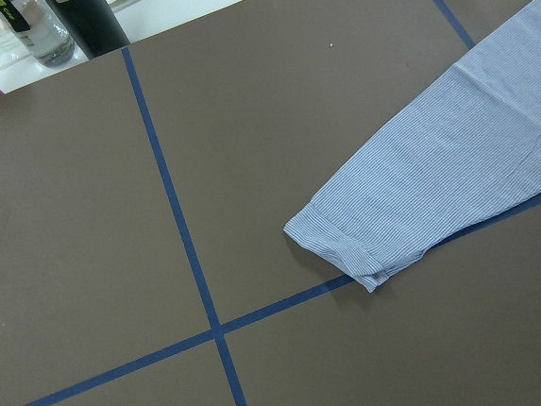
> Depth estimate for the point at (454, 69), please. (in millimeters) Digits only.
528
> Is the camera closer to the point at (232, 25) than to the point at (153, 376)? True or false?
False.
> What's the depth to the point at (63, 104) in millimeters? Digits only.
571
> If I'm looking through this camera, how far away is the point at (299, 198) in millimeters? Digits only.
492
